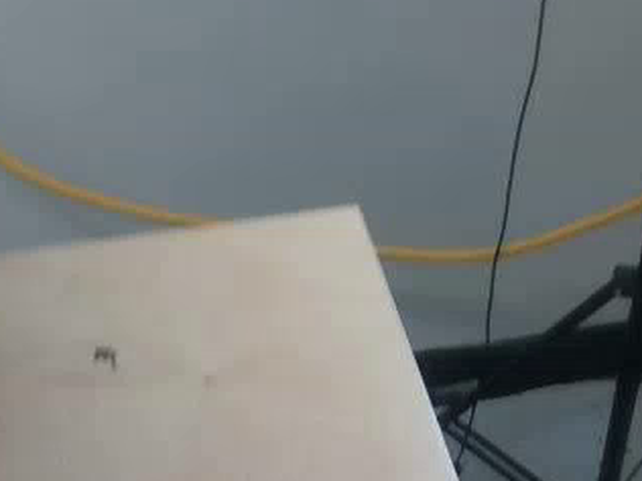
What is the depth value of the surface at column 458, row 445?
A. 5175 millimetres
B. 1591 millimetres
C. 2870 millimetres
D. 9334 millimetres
B
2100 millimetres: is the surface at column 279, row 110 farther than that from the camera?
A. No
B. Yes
A
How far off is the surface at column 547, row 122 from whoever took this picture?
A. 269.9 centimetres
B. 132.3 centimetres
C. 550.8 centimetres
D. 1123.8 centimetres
B
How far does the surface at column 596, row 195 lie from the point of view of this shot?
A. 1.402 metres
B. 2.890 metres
A
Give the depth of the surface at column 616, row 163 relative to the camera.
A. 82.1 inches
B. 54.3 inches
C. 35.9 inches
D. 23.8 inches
B
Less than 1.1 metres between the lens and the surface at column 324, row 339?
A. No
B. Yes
B
